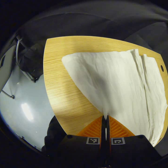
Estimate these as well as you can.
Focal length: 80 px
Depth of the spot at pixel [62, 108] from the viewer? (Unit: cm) 14.5 centimetres
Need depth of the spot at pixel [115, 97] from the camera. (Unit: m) 0.159 metres
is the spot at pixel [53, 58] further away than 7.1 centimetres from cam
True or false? True
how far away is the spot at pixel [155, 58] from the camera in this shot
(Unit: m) 0.262 metres
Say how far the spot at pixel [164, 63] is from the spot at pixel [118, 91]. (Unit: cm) 58.7 centimetres
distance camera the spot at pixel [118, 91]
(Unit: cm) 16.3 centimetres
